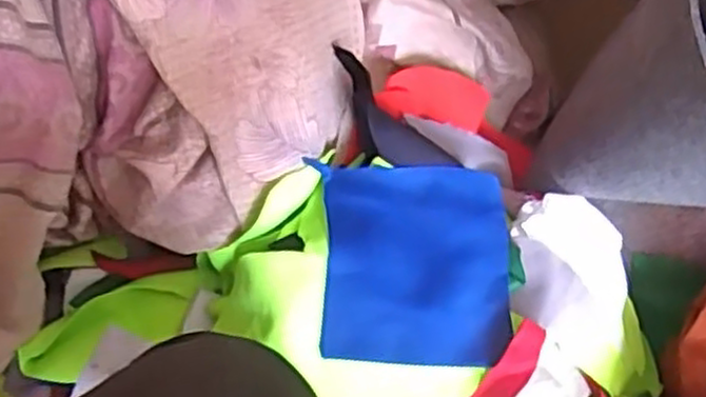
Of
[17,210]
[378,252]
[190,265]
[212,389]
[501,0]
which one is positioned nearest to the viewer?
[212,389]

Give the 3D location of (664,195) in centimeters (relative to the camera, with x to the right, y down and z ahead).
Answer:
(22.0, -0.2, 55.9)

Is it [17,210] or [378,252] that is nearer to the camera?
[17,210]

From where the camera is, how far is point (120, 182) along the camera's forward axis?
62.4 cm

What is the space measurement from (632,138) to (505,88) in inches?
8.62

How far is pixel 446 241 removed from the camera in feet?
2.085

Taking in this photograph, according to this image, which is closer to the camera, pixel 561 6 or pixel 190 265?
pixel 190 265

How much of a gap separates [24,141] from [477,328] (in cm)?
34.3

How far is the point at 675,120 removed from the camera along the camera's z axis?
1.596 feet

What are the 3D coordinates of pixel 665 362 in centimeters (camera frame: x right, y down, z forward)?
(28.9, 15.2, 72.0)

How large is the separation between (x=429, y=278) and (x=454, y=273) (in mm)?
21

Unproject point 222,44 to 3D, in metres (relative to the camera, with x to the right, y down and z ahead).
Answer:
(-0.091, -0.108, 0.588)

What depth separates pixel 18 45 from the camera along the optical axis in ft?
1.705

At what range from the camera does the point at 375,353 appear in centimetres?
60.1

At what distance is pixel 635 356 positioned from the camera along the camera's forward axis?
2.263ft

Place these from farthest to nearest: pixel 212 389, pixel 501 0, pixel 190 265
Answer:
pixel 501 0 > pixel 190 265 > pixel 212 389

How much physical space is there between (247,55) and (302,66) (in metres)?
0.044

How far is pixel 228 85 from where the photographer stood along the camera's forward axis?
0.597 metres

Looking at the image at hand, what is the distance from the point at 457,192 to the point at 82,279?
313 mm

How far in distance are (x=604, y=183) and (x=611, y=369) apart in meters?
0.162

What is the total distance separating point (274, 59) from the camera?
0.610 meters

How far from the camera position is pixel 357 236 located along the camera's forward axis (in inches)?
24.38

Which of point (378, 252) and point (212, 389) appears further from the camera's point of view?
point (378, 252)
